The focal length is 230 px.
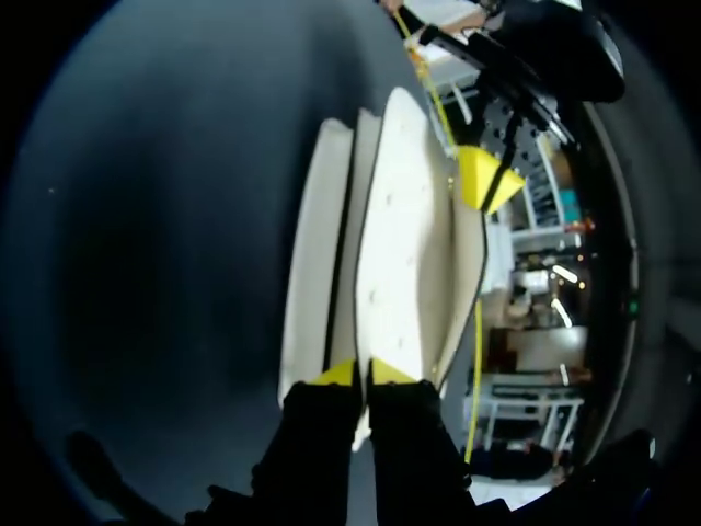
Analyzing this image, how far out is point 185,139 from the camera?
0.261ft

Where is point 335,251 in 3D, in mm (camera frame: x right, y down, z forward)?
(-15, -13, 135)

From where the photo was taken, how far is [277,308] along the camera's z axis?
0.122m

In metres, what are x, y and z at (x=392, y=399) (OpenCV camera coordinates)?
(0.011, 0.045, 0.074)

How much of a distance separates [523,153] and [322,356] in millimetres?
191

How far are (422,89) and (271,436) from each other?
2.119ft

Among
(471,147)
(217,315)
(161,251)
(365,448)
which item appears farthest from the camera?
(365,448)

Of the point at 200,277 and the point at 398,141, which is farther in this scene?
the point at 398,141

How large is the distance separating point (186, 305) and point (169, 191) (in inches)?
2.15

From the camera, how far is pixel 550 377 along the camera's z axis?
6.494 ft

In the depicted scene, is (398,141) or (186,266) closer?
(186,266)

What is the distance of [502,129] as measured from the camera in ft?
0.375

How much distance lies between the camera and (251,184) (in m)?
0.113

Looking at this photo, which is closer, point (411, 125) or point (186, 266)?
point (186, 266)

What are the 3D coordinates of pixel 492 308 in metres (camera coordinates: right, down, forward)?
(2.258, 0.610, 3.572)

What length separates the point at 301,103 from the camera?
14.2cm

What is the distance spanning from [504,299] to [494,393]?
1.705 meters

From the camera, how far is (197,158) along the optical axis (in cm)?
8.7

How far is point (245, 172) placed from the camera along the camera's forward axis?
0.110m

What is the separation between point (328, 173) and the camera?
143 millimetres

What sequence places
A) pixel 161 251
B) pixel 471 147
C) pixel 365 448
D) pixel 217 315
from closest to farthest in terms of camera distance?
pixel 161 251
pixel 217 315
pixel 471 147
pixel 365 448

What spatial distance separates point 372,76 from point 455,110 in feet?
12.538
